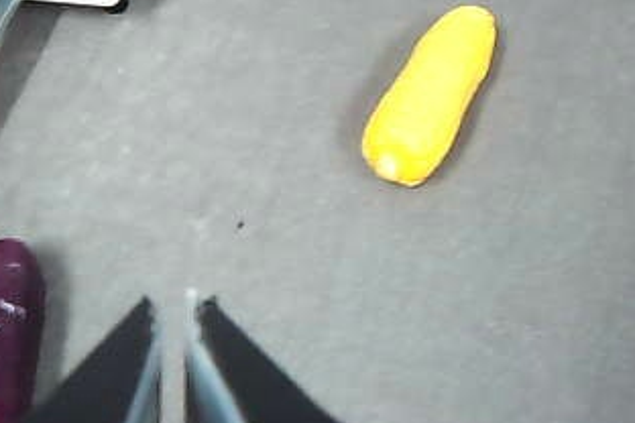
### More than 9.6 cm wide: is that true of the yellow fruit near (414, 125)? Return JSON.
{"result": false}

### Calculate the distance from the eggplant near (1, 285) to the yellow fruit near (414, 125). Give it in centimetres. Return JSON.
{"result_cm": 23.1}

